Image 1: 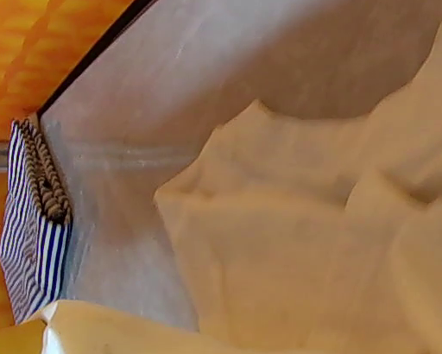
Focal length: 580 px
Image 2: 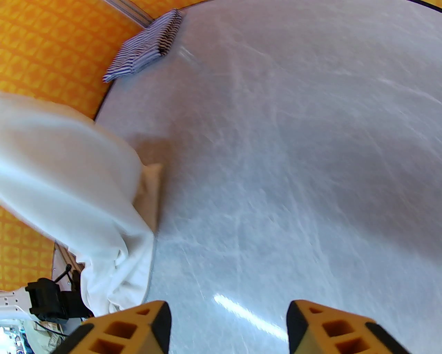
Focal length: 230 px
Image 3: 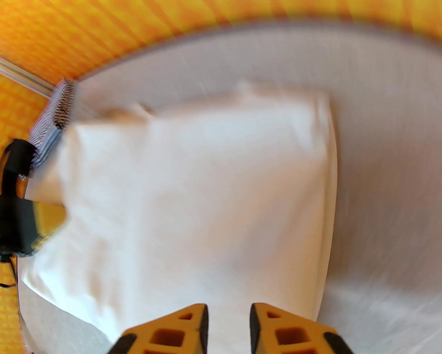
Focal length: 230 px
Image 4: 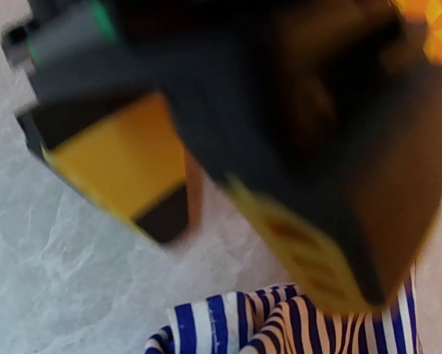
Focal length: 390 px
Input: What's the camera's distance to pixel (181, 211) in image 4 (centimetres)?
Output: It's roughly 15.9 cm from the lens.
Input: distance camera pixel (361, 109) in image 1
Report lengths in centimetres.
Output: Estimated at 24.9 cm.
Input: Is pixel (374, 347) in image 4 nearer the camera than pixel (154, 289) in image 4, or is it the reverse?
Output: I'd say pixel (154, 289) in image 4.
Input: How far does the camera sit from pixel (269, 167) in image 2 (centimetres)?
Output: Depth: 24.5 cm.
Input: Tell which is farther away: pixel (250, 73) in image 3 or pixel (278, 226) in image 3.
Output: The more distant is pixel (250, 73) in image 3.
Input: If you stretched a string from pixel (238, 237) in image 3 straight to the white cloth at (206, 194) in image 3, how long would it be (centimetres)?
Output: Roughly 4.3 cm in a straight line.
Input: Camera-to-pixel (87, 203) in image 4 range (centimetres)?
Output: Close to 16.3 cm.
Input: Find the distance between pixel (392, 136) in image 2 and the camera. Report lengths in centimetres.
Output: The camera is 17.8 cm from pixel (392, 136) in image 2.
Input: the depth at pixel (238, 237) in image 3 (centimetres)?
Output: The depth is 15.8 cm.
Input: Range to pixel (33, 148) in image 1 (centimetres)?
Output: Around 61.3 cm.
